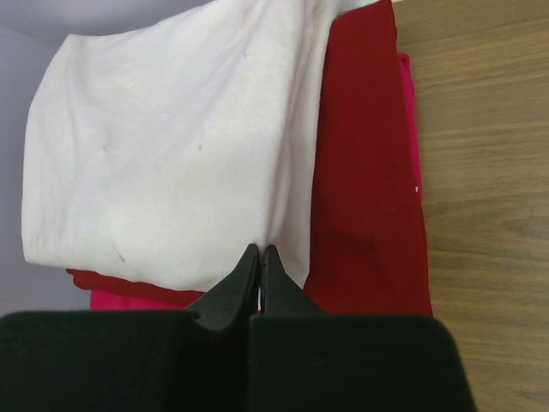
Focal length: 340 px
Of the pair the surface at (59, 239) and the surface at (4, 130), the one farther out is the surface at (4, 130).
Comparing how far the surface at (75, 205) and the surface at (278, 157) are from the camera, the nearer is the surface at (278, 157).
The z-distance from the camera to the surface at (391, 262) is 16.6cm.
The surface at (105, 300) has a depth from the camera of 29.1cm.
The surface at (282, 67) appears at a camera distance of 16.7cm.
